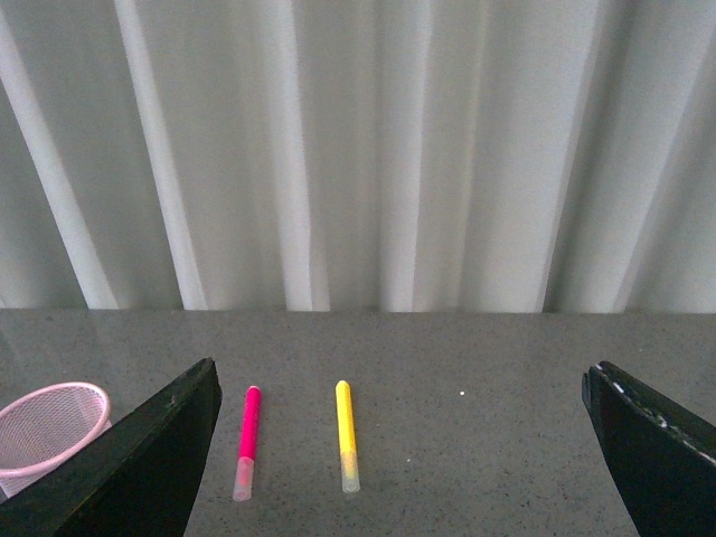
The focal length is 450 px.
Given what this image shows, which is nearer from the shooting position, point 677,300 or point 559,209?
point 559,209

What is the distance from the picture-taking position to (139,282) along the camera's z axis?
2.217 feet

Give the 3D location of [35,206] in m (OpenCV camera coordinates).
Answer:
(-0.447, -0.094, 0.610)

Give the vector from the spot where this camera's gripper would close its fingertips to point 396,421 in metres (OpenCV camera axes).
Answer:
(0.032, 0.132, 0.366)

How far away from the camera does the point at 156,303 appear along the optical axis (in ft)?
2.322

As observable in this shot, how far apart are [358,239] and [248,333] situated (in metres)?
0.200

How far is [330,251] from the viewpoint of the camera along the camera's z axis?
62.0 centimetres

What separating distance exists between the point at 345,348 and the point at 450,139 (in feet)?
0.964

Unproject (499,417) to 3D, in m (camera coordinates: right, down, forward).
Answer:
(0.149, 0.152, 0.470)

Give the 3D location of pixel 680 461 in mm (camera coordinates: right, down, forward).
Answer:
(53, 31, 73)

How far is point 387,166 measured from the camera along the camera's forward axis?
564 millimetres

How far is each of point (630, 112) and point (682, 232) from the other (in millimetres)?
202

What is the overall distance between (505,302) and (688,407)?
0.825 ft

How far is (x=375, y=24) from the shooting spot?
491 millimetres

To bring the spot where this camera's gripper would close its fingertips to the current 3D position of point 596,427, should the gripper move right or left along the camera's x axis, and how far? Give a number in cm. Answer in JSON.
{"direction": "right", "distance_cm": 4.3}

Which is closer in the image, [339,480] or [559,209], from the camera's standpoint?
[339,480]

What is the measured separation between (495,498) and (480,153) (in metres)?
0.395

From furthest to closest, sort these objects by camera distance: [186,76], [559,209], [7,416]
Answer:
[559,209] → [186,76] → [7,416]

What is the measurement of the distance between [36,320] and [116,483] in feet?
2.323

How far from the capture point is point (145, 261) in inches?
26.49

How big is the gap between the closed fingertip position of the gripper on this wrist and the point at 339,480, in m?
0.349

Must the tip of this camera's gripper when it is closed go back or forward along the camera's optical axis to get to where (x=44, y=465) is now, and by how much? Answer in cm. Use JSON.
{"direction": "forward", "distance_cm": 20.5}

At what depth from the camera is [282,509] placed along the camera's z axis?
1.251ft

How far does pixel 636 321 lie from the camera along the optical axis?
0.623m

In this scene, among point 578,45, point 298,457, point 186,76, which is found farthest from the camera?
point 186,76

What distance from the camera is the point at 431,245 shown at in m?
0.611

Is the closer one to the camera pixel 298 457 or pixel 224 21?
pixel 298 457
